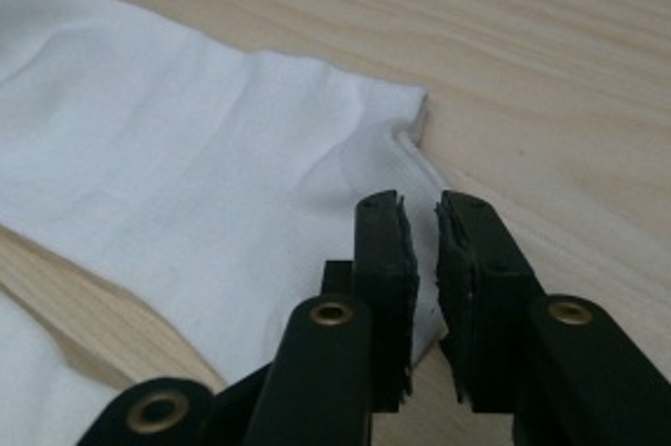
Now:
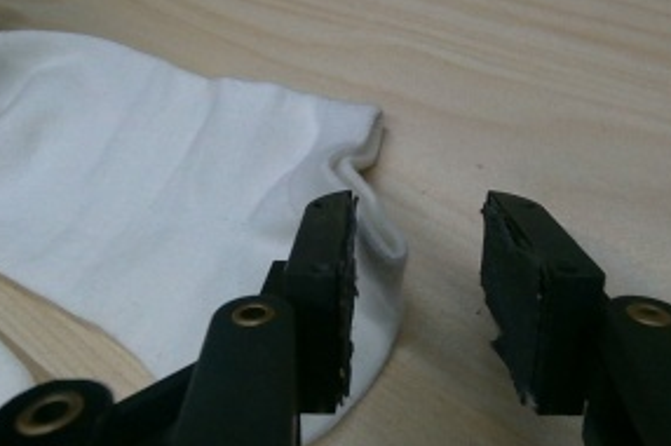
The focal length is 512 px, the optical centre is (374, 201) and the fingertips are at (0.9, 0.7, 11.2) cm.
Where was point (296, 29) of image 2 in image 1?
[334, 11]
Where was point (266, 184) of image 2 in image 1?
[312, 156]
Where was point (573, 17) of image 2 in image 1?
[605, 22]
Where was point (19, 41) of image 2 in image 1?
out of view
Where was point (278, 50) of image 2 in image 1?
[315, 30]
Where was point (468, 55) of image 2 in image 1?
[506, 48]
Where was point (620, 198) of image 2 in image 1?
[656, 189]
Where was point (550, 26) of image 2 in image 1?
[583, 28]
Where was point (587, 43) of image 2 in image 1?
[619, 46]
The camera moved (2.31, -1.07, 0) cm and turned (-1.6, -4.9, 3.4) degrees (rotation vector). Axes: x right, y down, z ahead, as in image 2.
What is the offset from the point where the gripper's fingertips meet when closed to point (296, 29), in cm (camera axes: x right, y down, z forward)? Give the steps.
Same point in image 1: (334, 11)
Lens distortion: small
Corrected for the turn = (334, 11) rotated by (1.6, 4.9, -3.4) degrees = (366, -3)
Parallax in x = 366 − 296 = 70 px
Pixels from centre = 366 − 374 = -8 px
Depth = (focal length × move right − pixels from centre × move ahead) ÷ parallax = (512 × 2.31 − (-8) × 0) ÷ 70 = (1182.72 − 0) ÷ 70 = 1182.72 ÷ 70 = 16.9 cm
Right of the camera = (x − centre x) × depth ÷ focal length = (296 − 374) × 16.9 ÷ 512 = -2.6 cm
Down from the camera = (y − centre y) × depth ÷ focal length = (29 − 201) × 16.9 ÷ 512 = -5.7 cm
Offset = (right, down, depth) − fingertips = (-2.6, -5.7, 16.9) − (0.9, 0.7, 11.2) = (-3.5, -6.4, 5.7) cm
Between the fingers? no
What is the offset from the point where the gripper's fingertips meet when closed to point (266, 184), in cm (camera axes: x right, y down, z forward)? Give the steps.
Same point in image 1: (312, 156)
Lens distortion: small
Corrected for the turn = (312, 156) rotated by (1.6, 4.9, -3.4) degrees = (353, 144)
Parallax in x = 353 − 266 = 87 px
Pixels from centre = 353 − 374 = -21 px
Depth = (focal length × move right − pixels from centre × move ahead) ÷ parallax = (512 × 2.31 − (-21) × 0) ÷ 87 = (1182.72 − 0) ÷ 87 = 1182.72 ÷ 87 = 13.6 cm
Right of the camera = (x − centre x) × depth ÷ focal length = (266 − 374) × 13.6 ÷ 512 = -2.9 cm
Down from the camera = (y − centre y) × depth ÷ focal length = (184 − 201) × 13.6 ÷ 512 = -0.5 cm
Offset = (right, down, depth) − fingertips = (-2.9, -0.5, 13.6) − (0.9, 0.7, 11.2) = (-3.8, -1.2, 2.4) cm
Between the fingers? no
